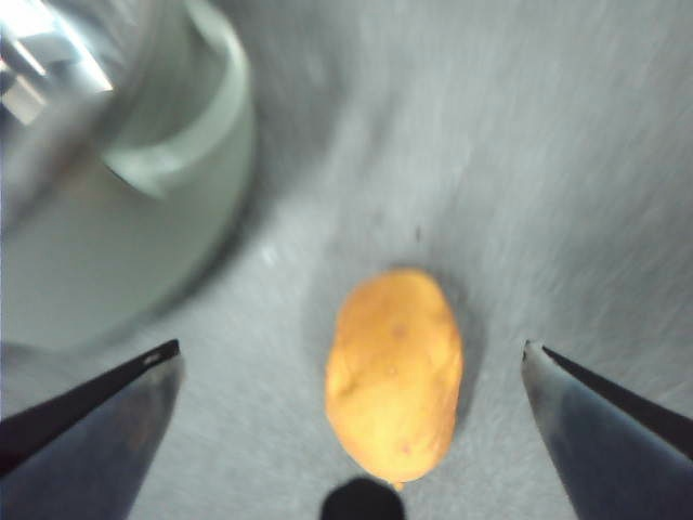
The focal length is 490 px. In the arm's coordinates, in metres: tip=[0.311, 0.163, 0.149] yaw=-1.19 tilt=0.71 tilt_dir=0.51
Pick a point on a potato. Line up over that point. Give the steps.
Potato: pixel (395, 374)
Spot straight below the gripper: (372, 377)
Gap right in the image ≈ 0.009 m
Gap up in the image ≈ 0.002 m
Image right, in the arm's axes = (cos(yaw), sin(yaw)) = (cos(-1.19), sin(-1.19)) = (0.372, -0.928)
Image up, in the arm's axes = (-sin(yaw), cos(yaw)) = (0.928, 0.372)
Move = gap right × image right + gap up × image up = 0.009 × (0.372, -0.928) + 0.002 × (0.928, 0.372) = (0.005, -0.008) m
Goal = tip + move = (0.311, 0.163) + (0.005, -0.008) = (0.316, 0.155) m
Length of the move = √(0.005² + (-0.008)²) = 0.009 m
Lined up before the move (within 0.02 m)? 0.009 < 0.02, so yes
